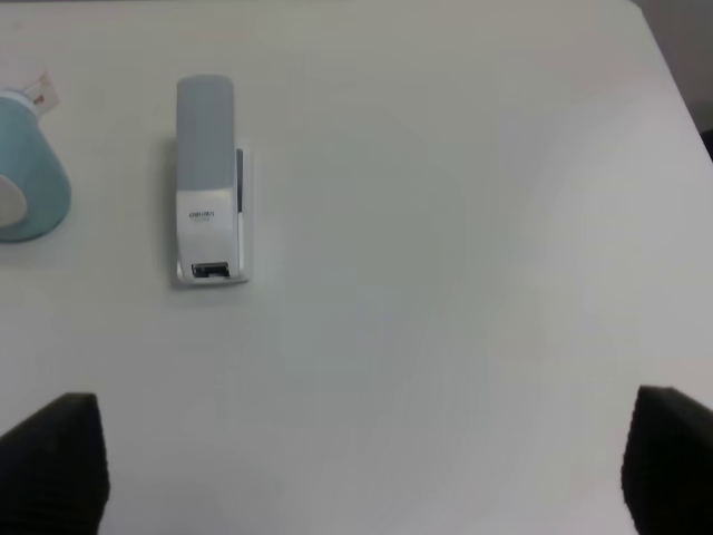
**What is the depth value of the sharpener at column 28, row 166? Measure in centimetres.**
approximately 42.4 cm

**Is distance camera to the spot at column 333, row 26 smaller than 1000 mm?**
yes

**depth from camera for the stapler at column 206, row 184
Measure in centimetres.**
approximately 42.4 cm

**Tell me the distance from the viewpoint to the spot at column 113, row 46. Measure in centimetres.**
approximately 59.1 cm

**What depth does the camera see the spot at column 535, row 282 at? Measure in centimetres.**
approximately 45.3 cm

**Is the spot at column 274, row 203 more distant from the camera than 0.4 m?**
yes

